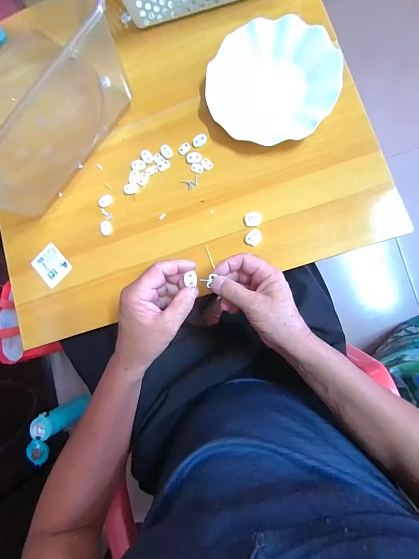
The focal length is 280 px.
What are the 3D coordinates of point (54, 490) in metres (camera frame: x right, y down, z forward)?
(-0.172, 0.234, 0.308)

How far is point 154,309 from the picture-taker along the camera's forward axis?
1.015 feet

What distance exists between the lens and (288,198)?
0.395 m

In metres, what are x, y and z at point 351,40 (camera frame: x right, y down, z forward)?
(0.679, -1.139, 1.320)

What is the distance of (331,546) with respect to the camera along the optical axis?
0.607 feet

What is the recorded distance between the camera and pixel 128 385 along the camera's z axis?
0.317m

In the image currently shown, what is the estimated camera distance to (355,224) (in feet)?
1.264

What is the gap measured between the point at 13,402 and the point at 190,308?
0.743 metres

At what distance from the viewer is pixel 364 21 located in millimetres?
1254

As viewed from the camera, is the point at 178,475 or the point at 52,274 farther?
the point at 52,274

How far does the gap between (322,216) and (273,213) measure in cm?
6.9

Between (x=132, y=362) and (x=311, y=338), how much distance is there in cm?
20.2

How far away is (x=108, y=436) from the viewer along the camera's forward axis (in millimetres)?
319

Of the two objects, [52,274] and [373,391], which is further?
[52,274]

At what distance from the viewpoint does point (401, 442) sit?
0.955 feet

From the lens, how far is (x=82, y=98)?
44.7 cm

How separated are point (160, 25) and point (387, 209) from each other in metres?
0.462

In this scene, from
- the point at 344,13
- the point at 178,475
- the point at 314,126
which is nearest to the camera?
the point at 178,475

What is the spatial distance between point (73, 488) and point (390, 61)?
191.1 centimetres

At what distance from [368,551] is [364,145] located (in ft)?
1.430

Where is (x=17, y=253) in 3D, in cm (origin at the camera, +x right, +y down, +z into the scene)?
(-31.9, -4.3, 45.9)

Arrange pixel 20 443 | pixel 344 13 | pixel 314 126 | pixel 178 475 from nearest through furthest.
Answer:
1. pixel 178 475
2. pixel 314 126
3. pixel 20 443
4. pixel 344 13

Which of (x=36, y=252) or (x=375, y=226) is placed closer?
(x=375, y=226)
